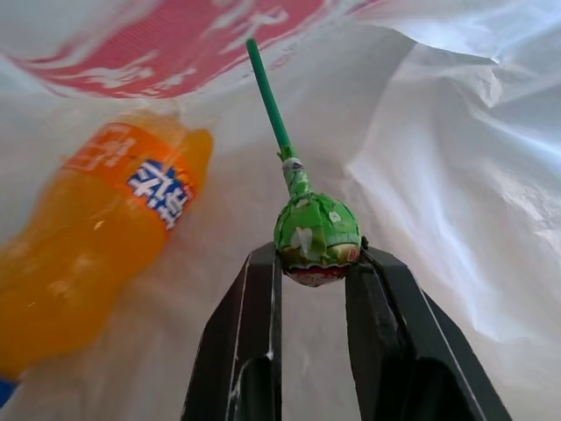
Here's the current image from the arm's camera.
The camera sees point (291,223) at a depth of 3.5 inches.
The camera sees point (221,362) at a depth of 2.4 inches.
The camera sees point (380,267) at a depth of 3.1 inches.
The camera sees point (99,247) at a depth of 5.8 inches.
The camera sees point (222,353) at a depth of 2.4 inches.
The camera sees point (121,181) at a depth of 6.0 inches.
